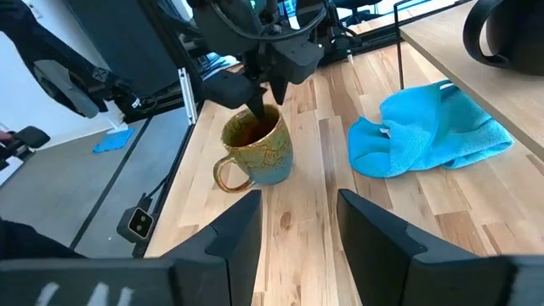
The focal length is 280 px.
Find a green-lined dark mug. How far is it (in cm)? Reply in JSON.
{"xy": [263, 141], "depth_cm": 38.4}
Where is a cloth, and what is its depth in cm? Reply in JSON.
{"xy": [440, 128], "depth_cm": 41.1}
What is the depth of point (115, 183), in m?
2.256
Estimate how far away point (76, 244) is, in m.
1.883
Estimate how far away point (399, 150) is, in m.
0.403
